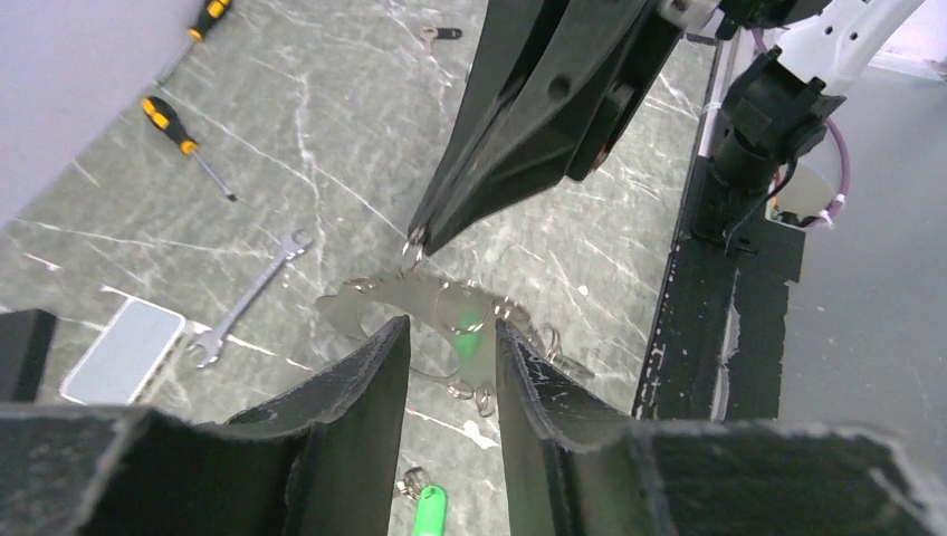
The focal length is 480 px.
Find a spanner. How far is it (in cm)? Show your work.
Pixel: (294, 245)
Edge pixels: (203, 351), (305, 235)
Size in the image = √((305 - 203)² + (351 - 235)²) = 154 px
Physical size ≈ 15.3 cm
Depth = focal length × physical size / size in the image = 480 × 15.3 / 154 = 47.7 cm
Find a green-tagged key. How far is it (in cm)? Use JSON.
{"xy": [432, 501], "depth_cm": 39.3}
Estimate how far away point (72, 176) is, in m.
0.57
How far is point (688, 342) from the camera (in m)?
0.46
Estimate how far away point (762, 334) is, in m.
0.46
